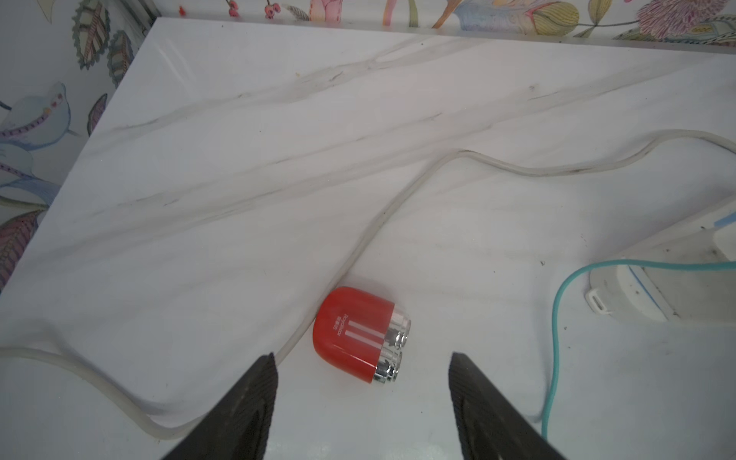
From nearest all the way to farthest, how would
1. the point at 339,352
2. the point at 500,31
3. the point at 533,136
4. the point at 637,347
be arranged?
1. the point at 339,352
2. the point at 637,347
3. the point at 533,136
4. the point at 500,31

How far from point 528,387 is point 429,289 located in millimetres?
100

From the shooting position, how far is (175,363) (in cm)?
21.0

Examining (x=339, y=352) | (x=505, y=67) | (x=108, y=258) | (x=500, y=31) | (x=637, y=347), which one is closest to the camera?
(x=339, y=352)

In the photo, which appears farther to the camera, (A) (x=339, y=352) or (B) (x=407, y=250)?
(B) (x=407, y=250)

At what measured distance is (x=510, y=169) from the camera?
266mm

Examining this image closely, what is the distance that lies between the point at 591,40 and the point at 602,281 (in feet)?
1.09

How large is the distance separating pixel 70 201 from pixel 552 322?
18.46 inches

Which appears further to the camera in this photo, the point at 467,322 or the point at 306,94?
the point at 306,94

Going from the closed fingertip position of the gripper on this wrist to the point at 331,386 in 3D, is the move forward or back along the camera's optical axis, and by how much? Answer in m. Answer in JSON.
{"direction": "forward", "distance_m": 0.109}

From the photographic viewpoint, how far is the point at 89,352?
21.4 centimetres

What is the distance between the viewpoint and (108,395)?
0.662 feet

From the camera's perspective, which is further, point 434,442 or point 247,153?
point 247,153

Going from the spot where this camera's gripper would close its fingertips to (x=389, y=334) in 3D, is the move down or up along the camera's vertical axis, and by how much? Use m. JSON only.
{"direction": "down", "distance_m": 0.025}

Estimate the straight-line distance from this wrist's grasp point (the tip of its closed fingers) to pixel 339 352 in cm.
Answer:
9.4

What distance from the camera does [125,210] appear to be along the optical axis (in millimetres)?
258

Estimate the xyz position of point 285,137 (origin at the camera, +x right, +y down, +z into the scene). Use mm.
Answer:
(-87, -90, 286)

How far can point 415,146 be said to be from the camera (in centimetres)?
28.0

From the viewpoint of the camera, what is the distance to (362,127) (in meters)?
0.29

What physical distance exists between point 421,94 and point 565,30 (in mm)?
242

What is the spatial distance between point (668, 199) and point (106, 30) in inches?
27.29

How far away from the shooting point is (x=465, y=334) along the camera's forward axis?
215 mm

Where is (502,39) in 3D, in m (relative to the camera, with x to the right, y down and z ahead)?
(0.179, -0.223, 0.334)

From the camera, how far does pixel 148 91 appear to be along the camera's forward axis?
12.23 inches

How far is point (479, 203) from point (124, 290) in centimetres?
33.7

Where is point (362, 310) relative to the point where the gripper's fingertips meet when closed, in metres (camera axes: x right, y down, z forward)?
(-0.002, 0.010, 0.097)

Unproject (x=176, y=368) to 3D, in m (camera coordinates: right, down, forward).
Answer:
(-0.152, 0.110, 0.209)
